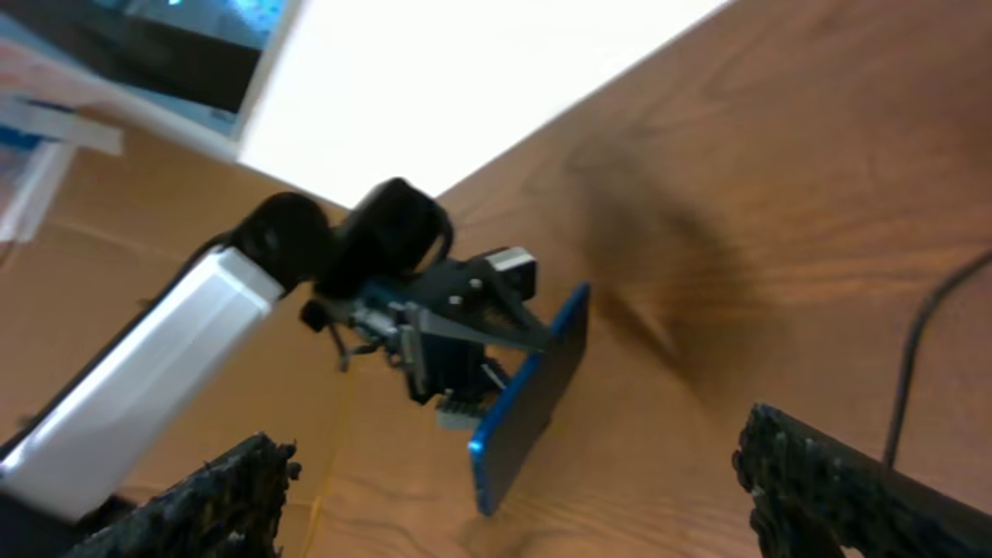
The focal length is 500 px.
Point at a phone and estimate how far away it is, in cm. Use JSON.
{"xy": [518, 417], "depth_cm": 30.4}
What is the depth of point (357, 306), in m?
0.366
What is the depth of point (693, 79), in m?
0.526
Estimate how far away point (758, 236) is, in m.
0.404
